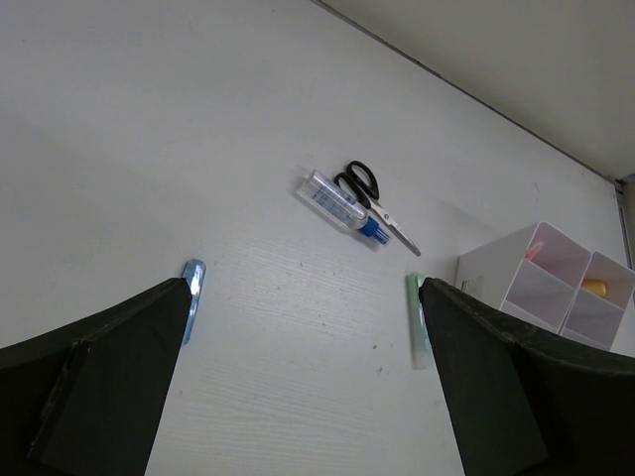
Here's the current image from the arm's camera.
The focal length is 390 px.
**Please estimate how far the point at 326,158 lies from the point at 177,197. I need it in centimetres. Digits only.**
20.2

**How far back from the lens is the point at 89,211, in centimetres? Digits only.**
36.7

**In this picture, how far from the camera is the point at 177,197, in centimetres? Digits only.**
40.9

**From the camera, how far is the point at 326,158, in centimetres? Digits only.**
51.4

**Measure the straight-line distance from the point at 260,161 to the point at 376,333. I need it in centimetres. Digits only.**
25.0

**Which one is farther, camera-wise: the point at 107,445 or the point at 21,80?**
point at 21,80

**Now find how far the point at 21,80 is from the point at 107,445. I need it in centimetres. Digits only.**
42.6

